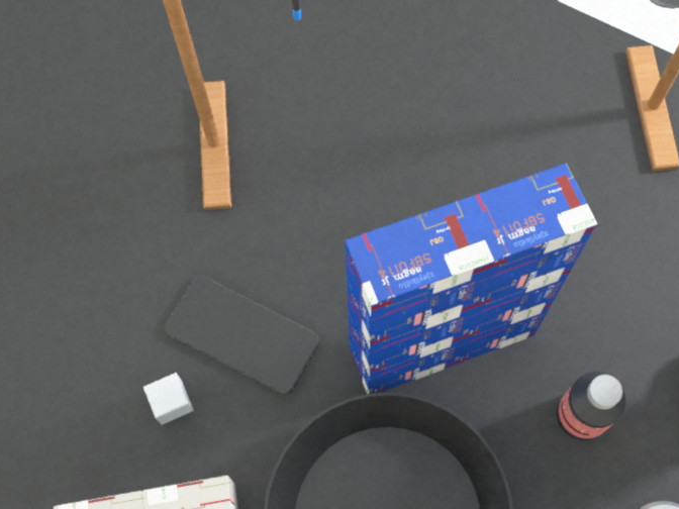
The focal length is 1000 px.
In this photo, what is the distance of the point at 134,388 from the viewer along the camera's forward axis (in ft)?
3.450

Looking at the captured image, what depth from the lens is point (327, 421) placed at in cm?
99.9

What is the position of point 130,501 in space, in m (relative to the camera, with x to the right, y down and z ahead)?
(-0.198, 0.234, 0.950)

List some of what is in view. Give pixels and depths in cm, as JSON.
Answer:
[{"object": "box", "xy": [462, 277], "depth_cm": 77.5}, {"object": "block", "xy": [168, 398], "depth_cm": 101.1}, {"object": "bottle", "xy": [591, 406], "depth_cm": 93.9}]

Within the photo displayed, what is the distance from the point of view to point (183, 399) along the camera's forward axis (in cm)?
101.0

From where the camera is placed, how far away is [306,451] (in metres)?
1.000

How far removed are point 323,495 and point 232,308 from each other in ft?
0.722

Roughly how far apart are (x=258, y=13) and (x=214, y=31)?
58 millimetres

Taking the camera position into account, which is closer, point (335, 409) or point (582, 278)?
point (335, 409)

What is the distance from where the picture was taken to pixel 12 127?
1.167 m

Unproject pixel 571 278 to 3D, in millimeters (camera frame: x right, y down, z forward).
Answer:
(254, 26, 1085)

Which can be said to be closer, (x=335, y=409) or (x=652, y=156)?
(x=335, y=409)

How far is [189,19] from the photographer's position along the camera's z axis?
1216 millimetres

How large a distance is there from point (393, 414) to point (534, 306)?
18.6 centimetres

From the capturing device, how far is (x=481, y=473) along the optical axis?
98.9 cm

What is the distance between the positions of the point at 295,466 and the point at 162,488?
0.132 meters

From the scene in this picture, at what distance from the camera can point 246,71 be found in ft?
3.897

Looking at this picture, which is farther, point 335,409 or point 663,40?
point 663,40
